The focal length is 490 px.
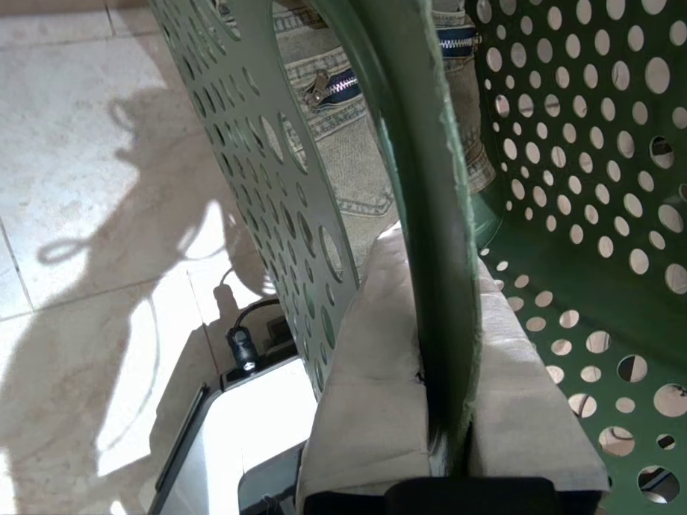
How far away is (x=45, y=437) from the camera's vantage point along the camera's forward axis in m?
0.74

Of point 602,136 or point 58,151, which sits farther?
point 58,151

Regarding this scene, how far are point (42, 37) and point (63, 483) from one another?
62.3 cm

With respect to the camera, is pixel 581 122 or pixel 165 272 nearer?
pixel 581 122

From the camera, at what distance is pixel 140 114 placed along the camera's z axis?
30.01 inches

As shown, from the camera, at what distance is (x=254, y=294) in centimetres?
80.3

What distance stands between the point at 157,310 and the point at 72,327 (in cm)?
11.9

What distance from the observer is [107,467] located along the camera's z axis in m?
0.76

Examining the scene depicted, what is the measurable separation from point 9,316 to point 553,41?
0.79 m

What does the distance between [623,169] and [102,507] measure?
33.37 inches

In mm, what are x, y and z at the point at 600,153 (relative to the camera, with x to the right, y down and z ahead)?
(131, -53, 238)

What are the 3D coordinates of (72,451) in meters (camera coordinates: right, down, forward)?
(-0.408, 0.293, 0.752)

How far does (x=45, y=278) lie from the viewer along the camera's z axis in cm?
73.7

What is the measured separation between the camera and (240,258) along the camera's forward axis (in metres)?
0.80

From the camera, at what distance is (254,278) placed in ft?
2.65

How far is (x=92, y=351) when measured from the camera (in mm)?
762
